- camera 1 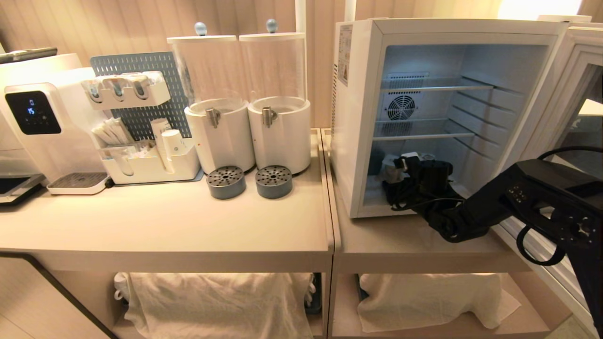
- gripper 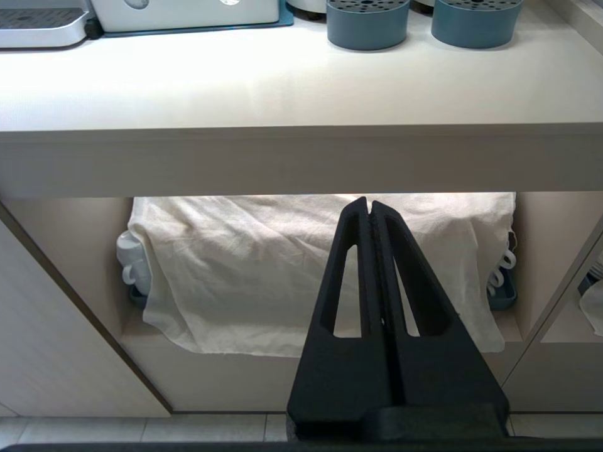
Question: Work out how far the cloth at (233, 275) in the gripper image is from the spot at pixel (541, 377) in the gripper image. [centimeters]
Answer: 71.5 cm

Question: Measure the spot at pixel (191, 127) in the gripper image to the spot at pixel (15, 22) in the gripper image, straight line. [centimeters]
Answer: 42.6 cm

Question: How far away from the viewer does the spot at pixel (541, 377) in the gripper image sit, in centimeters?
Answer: 86.8 cm

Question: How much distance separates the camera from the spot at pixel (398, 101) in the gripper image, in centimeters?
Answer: 46.6 cm

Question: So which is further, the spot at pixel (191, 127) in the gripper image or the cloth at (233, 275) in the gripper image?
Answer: The cloth at (233, 275) in the gripper image

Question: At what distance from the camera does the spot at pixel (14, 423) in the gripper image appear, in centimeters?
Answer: 117.5 cm

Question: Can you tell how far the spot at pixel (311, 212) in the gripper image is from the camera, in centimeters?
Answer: 79.7 cm

